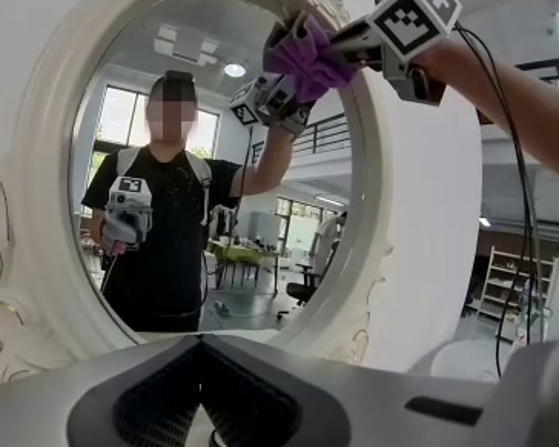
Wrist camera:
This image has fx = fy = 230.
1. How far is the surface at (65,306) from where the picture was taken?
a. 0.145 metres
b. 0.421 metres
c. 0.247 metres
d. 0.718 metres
a. 0.145 metres
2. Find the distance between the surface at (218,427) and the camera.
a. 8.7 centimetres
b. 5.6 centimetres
a. 8.7 centimetres
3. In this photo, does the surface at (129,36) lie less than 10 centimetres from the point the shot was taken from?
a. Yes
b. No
b. No
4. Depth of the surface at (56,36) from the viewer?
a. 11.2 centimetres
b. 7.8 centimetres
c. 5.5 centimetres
a. 11.2 centimetres
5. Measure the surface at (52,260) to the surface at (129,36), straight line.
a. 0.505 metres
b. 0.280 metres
b. 0.280 metres
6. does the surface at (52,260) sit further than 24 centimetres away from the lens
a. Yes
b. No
b. No
